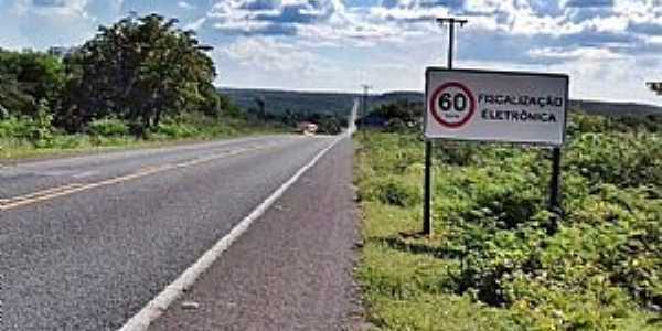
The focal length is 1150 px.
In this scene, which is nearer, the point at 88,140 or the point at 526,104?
the point at 526,104

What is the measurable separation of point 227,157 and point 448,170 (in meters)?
9.10

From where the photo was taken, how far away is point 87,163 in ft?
96.8

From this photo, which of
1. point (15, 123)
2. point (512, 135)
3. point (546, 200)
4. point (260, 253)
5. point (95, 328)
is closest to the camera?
point (95, 328)

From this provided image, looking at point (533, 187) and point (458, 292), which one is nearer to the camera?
point (458, 292)

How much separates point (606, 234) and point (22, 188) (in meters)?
10.1

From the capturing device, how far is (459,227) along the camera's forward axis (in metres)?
16.1

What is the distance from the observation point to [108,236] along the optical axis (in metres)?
13.2

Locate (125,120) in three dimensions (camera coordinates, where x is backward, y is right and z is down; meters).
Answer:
(-67.88, -12.17, -2.64)

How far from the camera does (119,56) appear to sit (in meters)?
71.0

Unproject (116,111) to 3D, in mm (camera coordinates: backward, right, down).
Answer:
(-71688, -13400, -3341)

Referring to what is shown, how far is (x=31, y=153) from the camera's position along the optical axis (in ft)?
111

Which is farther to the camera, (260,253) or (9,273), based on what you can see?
(260,253)

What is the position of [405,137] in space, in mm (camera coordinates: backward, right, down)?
(-69562, 4512, -1705)

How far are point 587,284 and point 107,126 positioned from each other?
51198 millimetres

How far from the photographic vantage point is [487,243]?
12.5 metres

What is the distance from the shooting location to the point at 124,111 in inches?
2815

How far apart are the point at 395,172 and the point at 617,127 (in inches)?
369

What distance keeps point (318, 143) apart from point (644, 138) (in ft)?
155

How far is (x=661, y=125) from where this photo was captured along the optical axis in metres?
38.8

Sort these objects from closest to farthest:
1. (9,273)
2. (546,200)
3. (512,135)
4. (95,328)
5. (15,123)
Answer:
(95,328)
(9,273)
(512,135)
(546,200)
(15,123)

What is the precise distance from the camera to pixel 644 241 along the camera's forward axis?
14383 mm

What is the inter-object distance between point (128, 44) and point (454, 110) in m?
58.0
